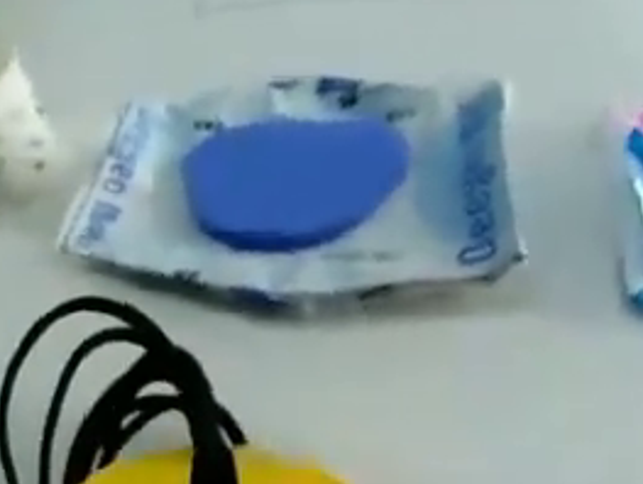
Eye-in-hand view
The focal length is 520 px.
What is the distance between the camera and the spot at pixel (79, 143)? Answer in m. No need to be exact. 0.31 metres from the camera.
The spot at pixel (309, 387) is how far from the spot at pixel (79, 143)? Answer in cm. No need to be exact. Somewhere around 23 centimetres.
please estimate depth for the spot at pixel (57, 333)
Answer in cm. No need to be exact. That's 22 centimetres.
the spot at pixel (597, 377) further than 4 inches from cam Yep.
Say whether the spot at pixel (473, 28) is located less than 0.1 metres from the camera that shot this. Nope.
